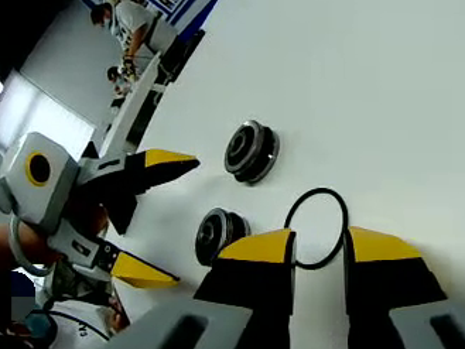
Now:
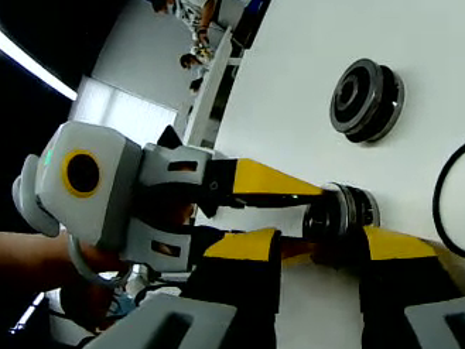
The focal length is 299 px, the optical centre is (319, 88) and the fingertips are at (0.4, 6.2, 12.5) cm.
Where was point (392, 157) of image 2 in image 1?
[261, 196]
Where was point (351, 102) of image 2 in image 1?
[238, 151]
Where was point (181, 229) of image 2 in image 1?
[93, 239]
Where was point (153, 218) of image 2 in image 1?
[77, 222]
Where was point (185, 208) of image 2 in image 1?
[102, 220]
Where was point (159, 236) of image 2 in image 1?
[78, 238]
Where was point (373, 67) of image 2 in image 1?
[258, 127]
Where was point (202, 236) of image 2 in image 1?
[107, 247]
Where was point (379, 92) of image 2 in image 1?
[259, 147]
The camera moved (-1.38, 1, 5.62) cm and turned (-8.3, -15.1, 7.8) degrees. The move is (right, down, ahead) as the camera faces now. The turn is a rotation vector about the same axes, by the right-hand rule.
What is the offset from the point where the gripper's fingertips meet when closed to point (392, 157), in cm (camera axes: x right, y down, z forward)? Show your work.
Match in image 1: (261, 196)
Lens distortion: too large to triangulate
Depth ~ 13.8 cm
Right of the camera ~ 3.5 cm
Down from the camera ~ 3.3 cm
Offset = (right, down, depth) - fingertips = (3.5, 3.3, 13.8) - (0.4, 6.2, 12.5) = (3.1, -2.9, 1.3) cm
If I closed now, would that point be between the fingertips? no
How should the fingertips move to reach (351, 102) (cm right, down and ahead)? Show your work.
Match in image 1: (238, 151)
Lens distortion: too large to triangulate
Depth ~ 14.9 cm
Right of the camera = (x - centre x) * depth / focal length = (351 - 319) * 14.9 / 299 = 1.6 cm
Down from the camera = (y - centre y) * depth / focal length = (102 - 88) * 14.9 / 299 = 0.7 cm
Offset = (right, down, depth) - fingertips = (1.6, 0.7, 14.9) - (0.4, 6.2, 12.5) = (1.2, -5.5, 2.4) cm
If I closed now, would that point be between the fingertips? no
